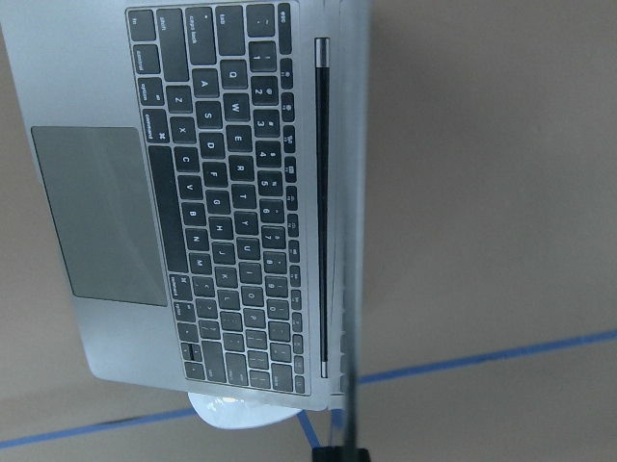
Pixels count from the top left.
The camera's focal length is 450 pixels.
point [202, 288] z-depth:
12.1 inches
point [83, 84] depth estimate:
10.3 inches
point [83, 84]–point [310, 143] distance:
5.5 inches
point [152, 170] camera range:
10.8 inches
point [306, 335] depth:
12.1 inches
